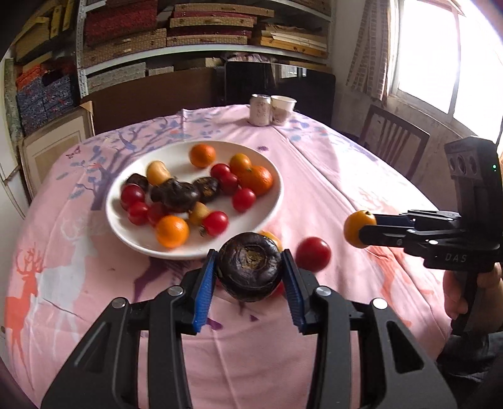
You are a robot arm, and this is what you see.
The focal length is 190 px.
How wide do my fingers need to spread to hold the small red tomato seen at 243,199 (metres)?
0.032 metres
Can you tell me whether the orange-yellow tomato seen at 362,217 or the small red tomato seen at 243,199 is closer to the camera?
The orange-yellow tomato
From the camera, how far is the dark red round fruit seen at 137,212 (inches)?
8.5 inches
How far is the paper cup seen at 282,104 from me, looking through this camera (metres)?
0.500 metres
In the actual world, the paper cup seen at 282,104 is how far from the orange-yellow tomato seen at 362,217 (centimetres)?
46.0 centimetres
